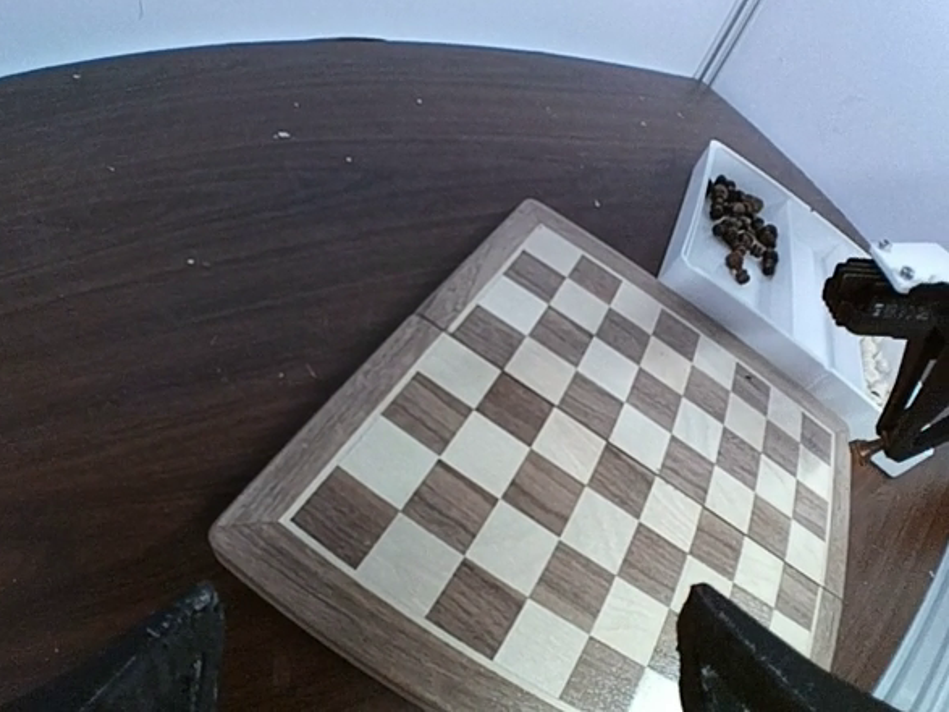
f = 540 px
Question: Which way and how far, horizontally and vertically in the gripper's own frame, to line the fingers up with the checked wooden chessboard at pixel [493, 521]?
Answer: Aligning the claw with the checked wooden chessboard at pixel [493, 521] in the end effector's frame takes 0.7 inches to the right and 2.6 inches down.

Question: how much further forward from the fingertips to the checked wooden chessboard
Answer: Along where the gripper points, the separation between its tips and the checked wooden chessboard is 3.9 inches.

